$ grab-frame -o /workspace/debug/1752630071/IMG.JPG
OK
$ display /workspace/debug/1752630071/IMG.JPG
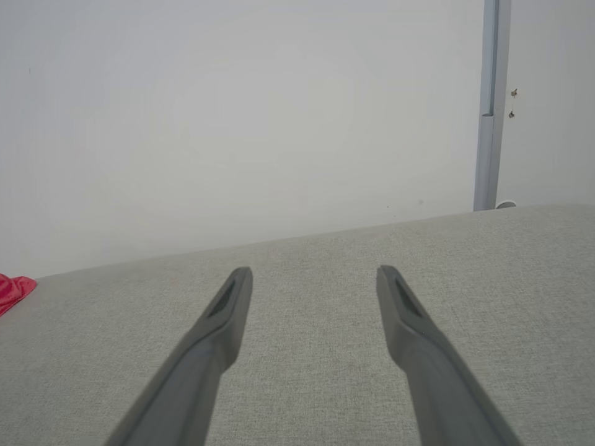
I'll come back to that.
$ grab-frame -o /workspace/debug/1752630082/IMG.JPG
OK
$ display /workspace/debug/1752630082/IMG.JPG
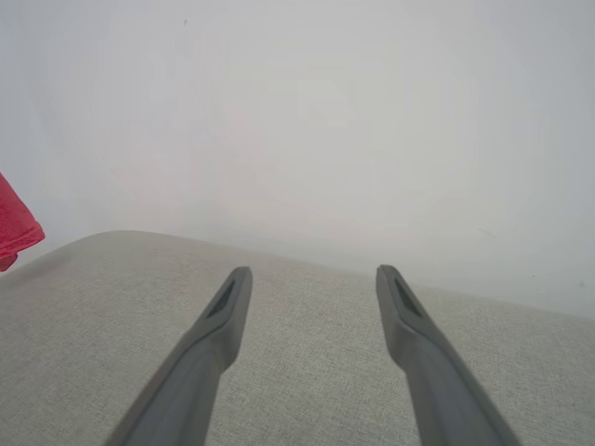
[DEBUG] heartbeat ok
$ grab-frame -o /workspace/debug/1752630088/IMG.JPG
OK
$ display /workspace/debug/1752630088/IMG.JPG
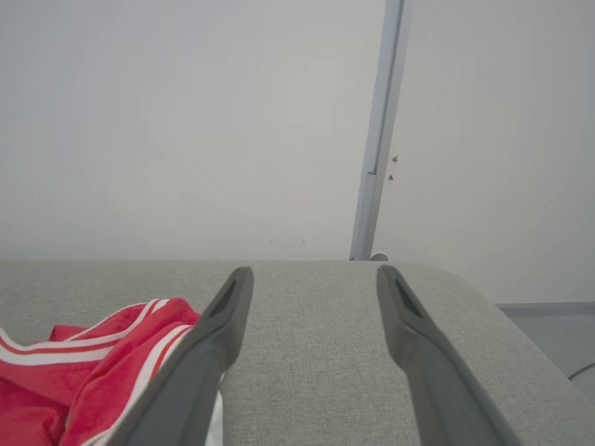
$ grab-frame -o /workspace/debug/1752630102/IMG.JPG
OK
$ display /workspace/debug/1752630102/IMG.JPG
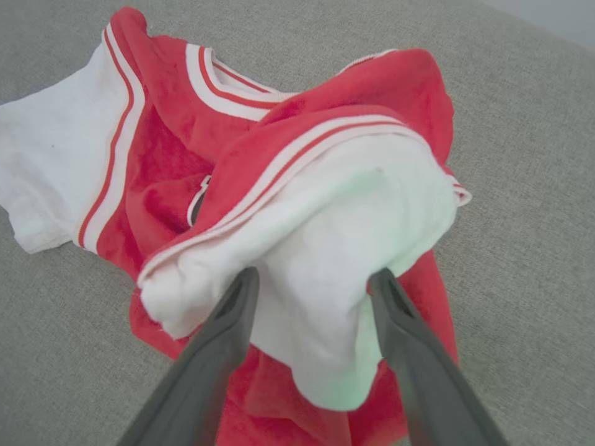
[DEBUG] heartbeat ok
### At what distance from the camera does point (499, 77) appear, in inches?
Its depth is about 8.4 inches.

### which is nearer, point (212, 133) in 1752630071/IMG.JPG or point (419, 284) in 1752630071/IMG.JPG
Pretty sure it's point (419, 284) in 1752630071/IMG.JPG.

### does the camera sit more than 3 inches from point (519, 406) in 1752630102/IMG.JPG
yep

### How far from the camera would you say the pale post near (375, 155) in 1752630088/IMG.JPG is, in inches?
Looks like 23.4 inches.

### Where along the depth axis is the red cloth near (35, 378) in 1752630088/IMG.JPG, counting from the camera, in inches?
Roughly 7.4 inches.

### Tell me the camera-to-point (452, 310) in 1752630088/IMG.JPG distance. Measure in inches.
14.6 inches from the camera.

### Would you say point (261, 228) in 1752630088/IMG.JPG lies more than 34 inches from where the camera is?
nope

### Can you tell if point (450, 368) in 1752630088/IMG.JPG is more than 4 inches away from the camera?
nope

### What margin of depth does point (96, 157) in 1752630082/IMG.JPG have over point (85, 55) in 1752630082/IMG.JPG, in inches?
Point (96, 157) in 1752630082/IMG.JPG is farther by 5.6 inches.

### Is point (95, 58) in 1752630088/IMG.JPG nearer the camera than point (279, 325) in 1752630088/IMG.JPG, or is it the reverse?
Point (279, 325) in 1752630088/IMG.JPG is in front.

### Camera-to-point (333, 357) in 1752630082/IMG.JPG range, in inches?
11.2 inches, roughly.

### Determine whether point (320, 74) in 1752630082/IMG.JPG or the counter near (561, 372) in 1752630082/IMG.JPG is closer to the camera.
Going with the counter near (561, 372) in 1752630082/IMG.JPG.

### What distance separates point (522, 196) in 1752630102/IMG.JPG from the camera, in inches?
Close to 7.1 inches.

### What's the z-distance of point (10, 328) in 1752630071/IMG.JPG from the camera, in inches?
Its depth is about 16.7 inches.

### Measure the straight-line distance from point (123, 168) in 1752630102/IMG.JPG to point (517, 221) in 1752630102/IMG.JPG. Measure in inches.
About 9.2 inches, straight-line.

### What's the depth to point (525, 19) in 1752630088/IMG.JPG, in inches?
Roughly 21.3 inches.

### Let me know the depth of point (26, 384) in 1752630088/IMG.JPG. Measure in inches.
That's 7.3 inches.

